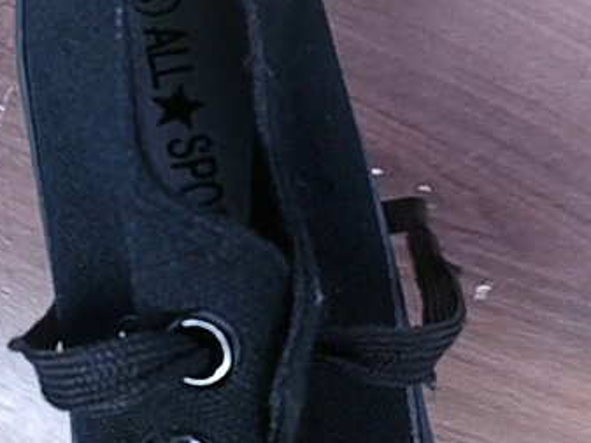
Which is farther from the spot the photo was taken from, the surface at (374, 373) or the surface at (551, 11)?
The surface at (551, 11) lies farther out.

The surface at (434, 128) — depth?
24.5 cm.

How far is the surface at (79, 261) from me, looking through this camera?
It's 9.0 cm away.

Can you tell how far the surface at (339, 232) is from the camera?
Depth: 10.2 cm.

